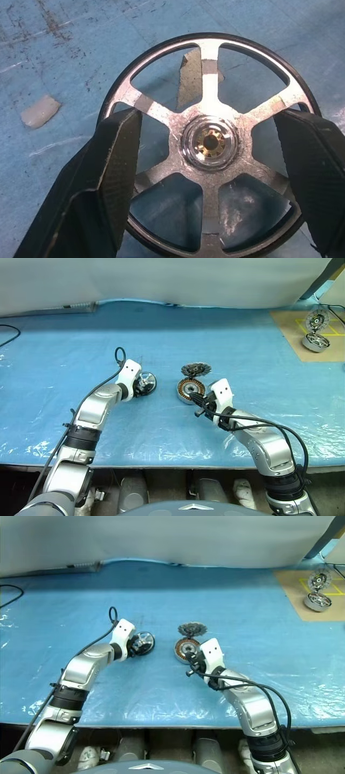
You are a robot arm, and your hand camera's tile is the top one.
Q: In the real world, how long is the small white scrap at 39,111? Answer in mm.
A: ~18 millimetres
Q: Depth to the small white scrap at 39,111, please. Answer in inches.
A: ~5.0 inches
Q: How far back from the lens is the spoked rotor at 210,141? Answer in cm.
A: ~9.7 centimetres
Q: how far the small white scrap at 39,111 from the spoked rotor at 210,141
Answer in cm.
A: ~8.6 centimetres
